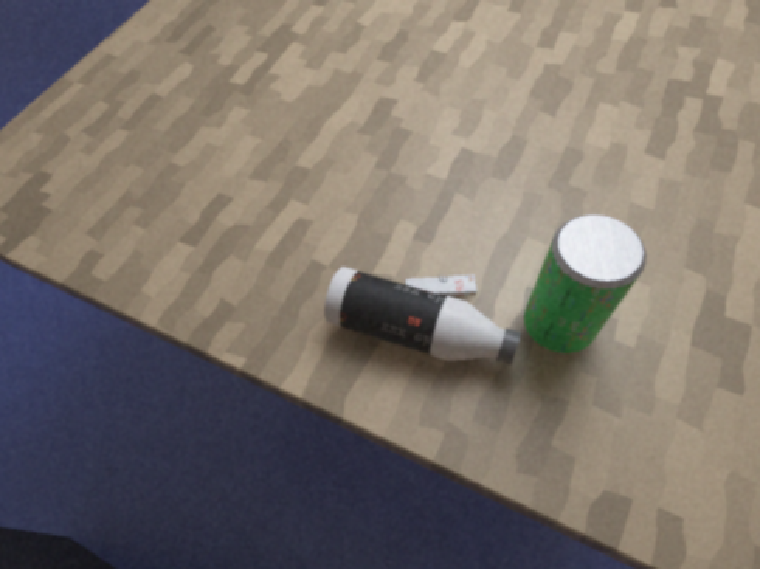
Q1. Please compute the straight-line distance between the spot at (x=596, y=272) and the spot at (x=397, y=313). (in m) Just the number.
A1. 0.16

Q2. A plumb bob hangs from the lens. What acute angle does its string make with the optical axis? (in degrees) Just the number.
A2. 32

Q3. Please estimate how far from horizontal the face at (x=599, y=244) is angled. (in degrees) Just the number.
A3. 0

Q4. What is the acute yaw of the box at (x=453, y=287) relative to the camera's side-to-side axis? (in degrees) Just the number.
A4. 1

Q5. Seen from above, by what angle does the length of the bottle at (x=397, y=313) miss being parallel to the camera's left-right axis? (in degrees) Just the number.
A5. 20

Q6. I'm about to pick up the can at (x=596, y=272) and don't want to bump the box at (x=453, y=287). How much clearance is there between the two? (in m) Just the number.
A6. 0.05

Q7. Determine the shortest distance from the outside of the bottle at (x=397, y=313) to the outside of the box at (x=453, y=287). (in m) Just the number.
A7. 0.01

